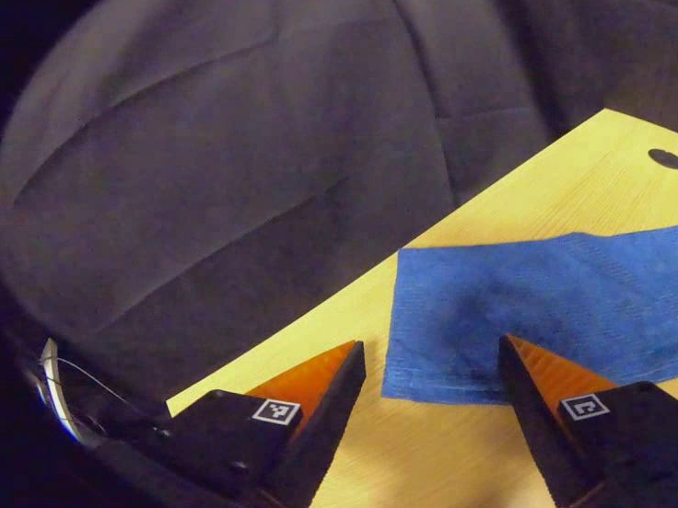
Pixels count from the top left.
- What's the depth of point (401, 374) in this frame? A rough figure will do.
- about 15 cm
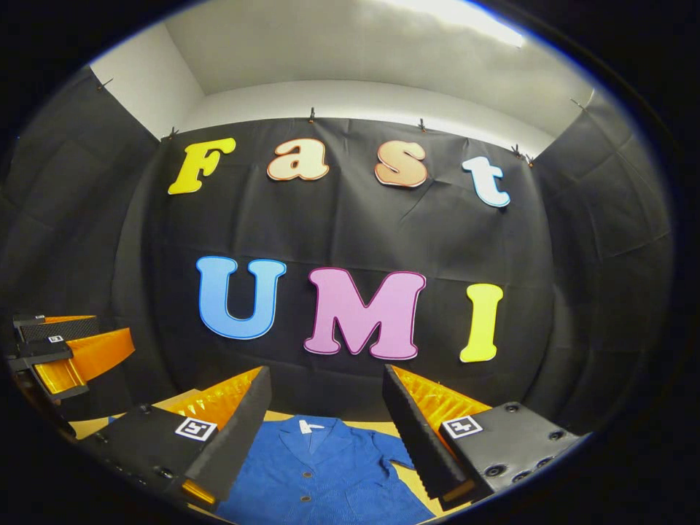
- What's the depth of point (345, 397) in this frame? A rough figure will do.
- about 68 cm
